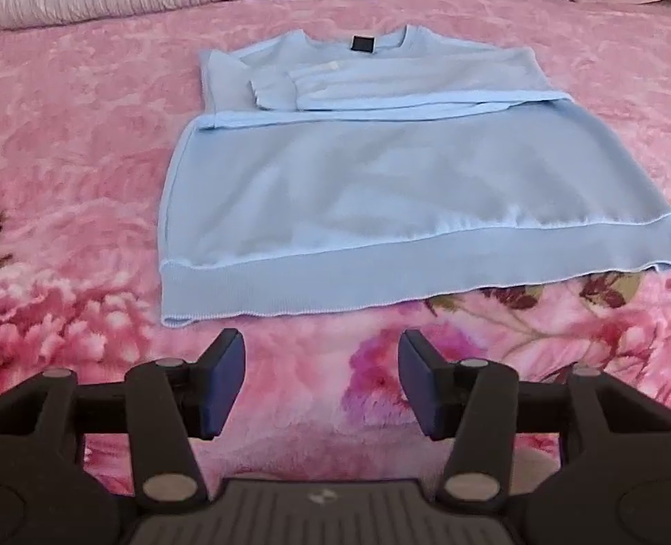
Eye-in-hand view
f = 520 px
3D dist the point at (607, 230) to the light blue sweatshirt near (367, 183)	20.9 cm
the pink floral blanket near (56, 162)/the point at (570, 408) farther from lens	the pink floral blanket near (56, 162)
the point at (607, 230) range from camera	39.0 cm
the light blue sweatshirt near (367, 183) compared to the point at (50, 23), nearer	the light blue sweatshirt near (367, 183)
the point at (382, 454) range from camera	28.4 cm
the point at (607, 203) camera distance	41.6 cm
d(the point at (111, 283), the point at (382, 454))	22.3 cm
